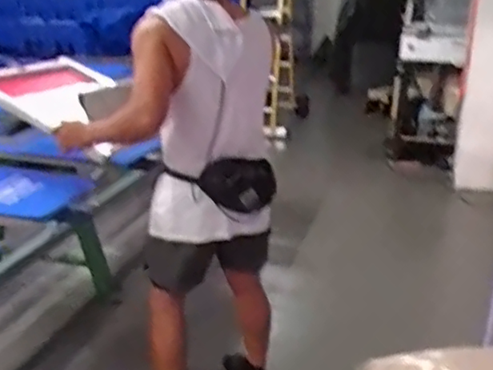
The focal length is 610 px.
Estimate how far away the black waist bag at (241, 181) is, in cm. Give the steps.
Edge pixels: (198, 185), (276, 185)
True size ≈ 23.4 cm
Apparent size = 276 - 198 = 78 px
Depth = focal length * true size / apparent size = 610 * 23.4 / 78 = 183.0 cm
